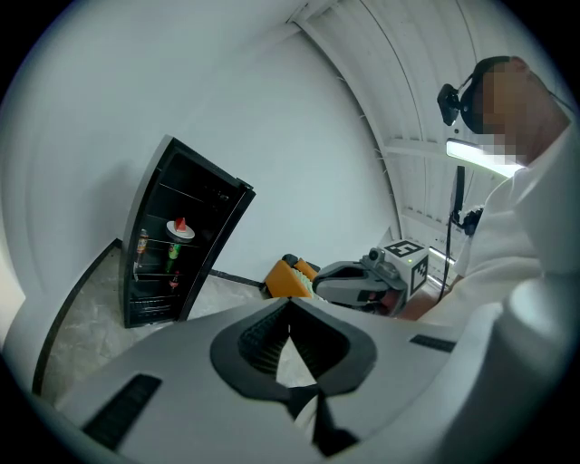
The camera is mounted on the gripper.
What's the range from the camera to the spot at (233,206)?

0.615 m

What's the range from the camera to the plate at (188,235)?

0.598 m

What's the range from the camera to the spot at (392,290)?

0.162 m

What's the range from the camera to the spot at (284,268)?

1.616 m

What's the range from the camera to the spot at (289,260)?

1.699 m

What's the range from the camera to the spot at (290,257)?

1.711 m

